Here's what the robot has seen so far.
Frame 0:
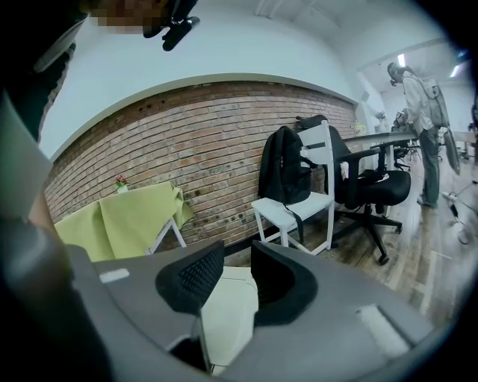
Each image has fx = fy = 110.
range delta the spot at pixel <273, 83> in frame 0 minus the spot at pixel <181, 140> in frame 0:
13.1 centimetres.
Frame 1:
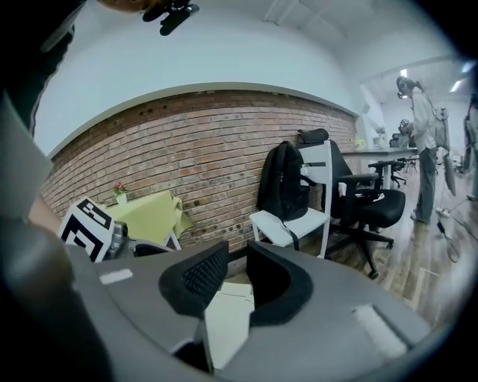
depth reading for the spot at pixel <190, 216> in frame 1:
78.6 centimetres.
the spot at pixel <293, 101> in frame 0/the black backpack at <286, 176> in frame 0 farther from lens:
The spot at pixel <293, 101> in frame 0.
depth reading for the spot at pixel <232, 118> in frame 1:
79.9 centimetres.
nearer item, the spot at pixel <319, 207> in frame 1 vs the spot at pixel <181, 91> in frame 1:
The spot at pixel <181, 91> in frame 1.
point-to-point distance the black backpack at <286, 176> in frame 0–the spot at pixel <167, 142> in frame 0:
84.5 centimetres.
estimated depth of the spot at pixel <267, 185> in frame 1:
79.0 centimetres.
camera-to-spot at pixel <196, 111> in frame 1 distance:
71.3 centimetres.
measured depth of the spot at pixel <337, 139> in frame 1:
124.7 centimetres.
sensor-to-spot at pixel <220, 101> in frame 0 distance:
75.7 centimetres.
